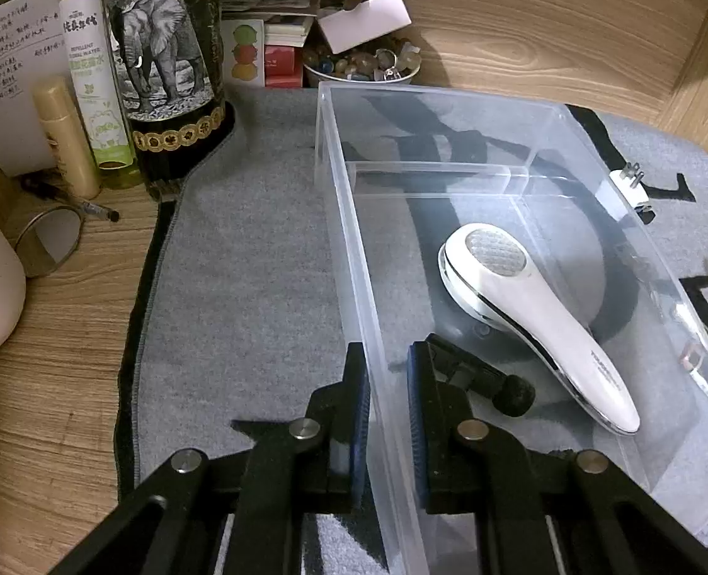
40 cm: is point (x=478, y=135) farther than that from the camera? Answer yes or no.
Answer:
no
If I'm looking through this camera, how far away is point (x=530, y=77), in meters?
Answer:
approximately 0.373 m
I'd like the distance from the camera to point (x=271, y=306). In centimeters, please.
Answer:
approximately 20.1 cm
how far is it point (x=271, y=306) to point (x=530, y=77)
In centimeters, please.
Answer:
approximately 39.8 cm
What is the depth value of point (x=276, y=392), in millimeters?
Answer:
approximately 175 mm
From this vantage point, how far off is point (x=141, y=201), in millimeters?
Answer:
approximately 250 mm
